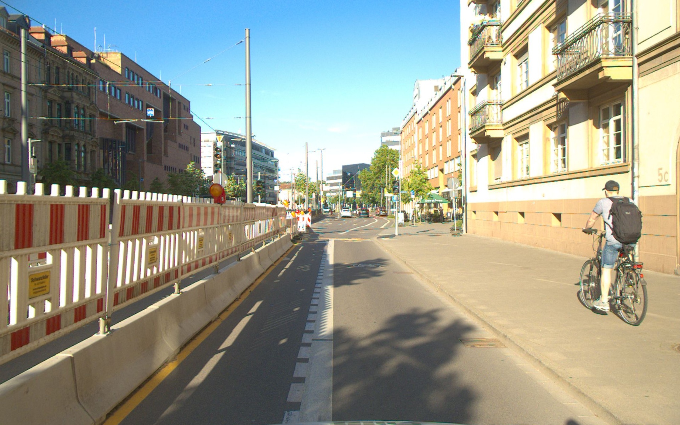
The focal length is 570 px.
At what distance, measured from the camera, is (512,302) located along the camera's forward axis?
29.8 feet

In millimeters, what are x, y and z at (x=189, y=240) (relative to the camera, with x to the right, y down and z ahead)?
(-1956, 374, 7155)

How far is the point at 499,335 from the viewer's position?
23.9 feet

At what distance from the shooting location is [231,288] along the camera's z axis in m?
9.48

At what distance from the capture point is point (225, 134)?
85.8 ft

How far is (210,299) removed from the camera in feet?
26.0

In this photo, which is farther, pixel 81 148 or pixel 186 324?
pixel 81 148

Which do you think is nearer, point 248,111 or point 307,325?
point 307,325

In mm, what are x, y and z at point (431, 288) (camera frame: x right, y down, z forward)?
(1733, 1519, 11511)

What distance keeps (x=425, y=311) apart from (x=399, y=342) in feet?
7.50

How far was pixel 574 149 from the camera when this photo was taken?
1710 centimetres

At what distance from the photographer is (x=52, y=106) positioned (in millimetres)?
57552

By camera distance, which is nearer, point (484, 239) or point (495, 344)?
point (495, 344)

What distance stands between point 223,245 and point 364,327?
2914mm

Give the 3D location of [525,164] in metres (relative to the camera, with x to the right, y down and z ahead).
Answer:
(7.02, -1.65, 22.34)

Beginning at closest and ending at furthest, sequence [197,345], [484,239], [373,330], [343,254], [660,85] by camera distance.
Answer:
[197,345] < [373,330] < [660,85] < [343,254] < [484,239]

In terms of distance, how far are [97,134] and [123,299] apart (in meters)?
69.6

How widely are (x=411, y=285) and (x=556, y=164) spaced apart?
9.52 metres

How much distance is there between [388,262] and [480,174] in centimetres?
1320

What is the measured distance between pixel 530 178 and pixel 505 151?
3.63 meters

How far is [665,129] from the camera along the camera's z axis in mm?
12303

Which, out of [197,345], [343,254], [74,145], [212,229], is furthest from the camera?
[74,145]

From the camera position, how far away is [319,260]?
1706 cm
